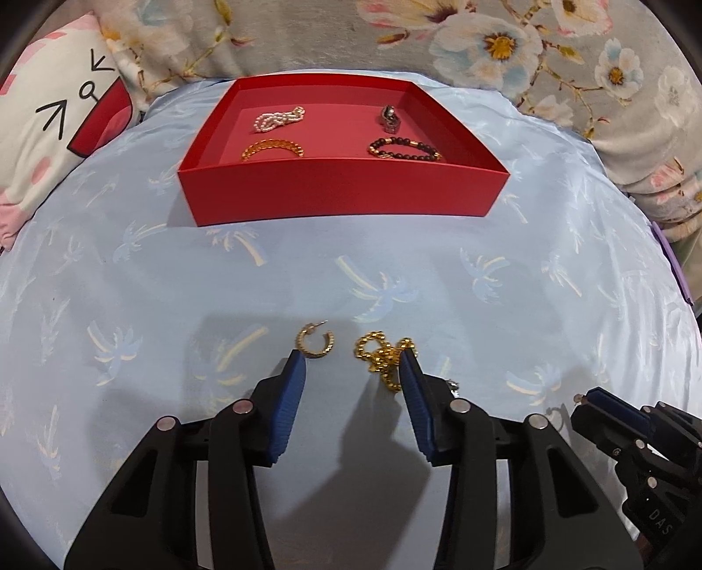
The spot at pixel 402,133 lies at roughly 284 mm from the camera.
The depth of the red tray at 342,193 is 173 mm.
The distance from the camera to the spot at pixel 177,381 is 111 mm.
